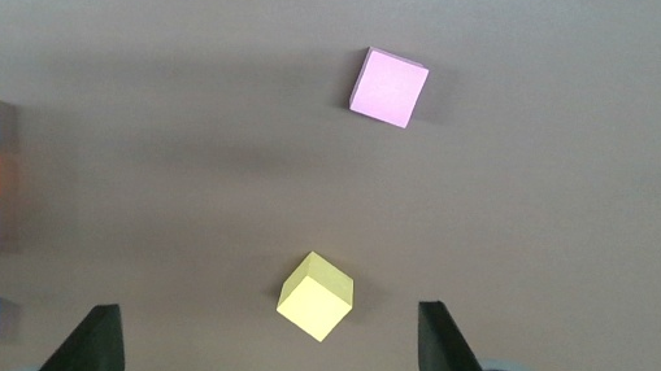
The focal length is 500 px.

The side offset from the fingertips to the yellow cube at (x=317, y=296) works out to 1.1 inches right.
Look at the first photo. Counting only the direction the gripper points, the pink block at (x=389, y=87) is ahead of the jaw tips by 13.2 inches.
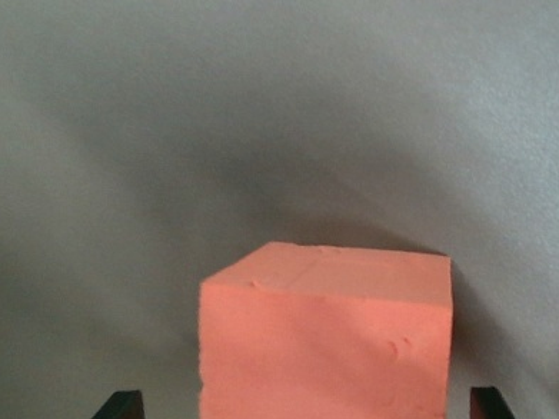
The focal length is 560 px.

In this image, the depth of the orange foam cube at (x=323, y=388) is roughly 4.9 inches.
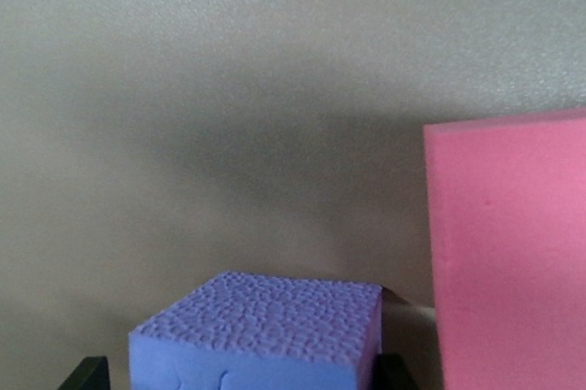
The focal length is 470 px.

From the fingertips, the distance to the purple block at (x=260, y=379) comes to 2.3 inches.
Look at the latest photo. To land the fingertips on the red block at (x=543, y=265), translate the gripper 2.4 inches right, 2.1 inches up and 2.8 inches back.
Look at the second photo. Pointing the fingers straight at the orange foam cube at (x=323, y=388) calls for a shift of 0.2 inches right and 0.8 inches up.
